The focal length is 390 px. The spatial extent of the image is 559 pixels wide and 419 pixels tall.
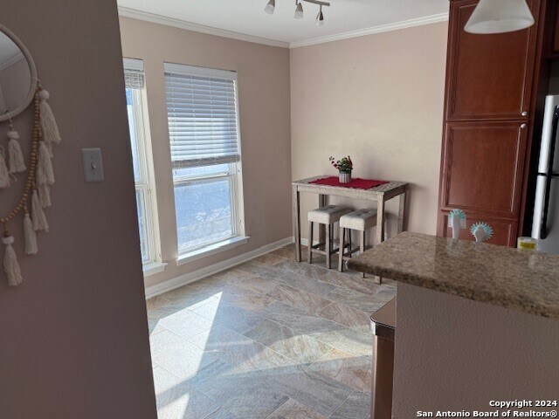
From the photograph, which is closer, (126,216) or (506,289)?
(506,289)

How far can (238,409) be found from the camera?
2.05 metres

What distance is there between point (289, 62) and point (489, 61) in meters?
2.28

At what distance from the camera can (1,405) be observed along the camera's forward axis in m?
1.29

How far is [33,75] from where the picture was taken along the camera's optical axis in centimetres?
123

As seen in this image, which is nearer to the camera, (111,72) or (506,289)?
(506,289)

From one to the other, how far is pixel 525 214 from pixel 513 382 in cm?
225

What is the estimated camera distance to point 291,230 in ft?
15.8

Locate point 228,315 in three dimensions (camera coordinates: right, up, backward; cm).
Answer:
(-40, -83, -305)

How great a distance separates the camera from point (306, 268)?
3998 mm

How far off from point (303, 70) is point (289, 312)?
8.75 ft

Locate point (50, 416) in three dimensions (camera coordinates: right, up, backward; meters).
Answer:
(-0.83, -0.75, -1.40)

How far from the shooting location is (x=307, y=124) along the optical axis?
14.5ft

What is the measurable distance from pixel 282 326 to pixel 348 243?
1571mm

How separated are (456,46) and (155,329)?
9.73 feet

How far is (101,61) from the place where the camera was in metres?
1.38

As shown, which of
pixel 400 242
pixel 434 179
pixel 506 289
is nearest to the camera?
pixel 506 289

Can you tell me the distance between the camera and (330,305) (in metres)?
3.18

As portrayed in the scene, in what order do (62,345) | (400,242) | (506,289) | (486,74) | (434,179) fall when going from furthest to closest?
(434,179) > (486,74) > (62,345) > (400,242) > (506,289)

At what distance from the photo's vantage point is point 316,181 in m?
4.08

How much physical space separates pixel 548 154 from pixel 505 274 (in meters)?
2.04

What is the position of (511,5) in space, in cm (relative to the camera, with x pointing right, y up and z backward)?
(71, 63, -120)
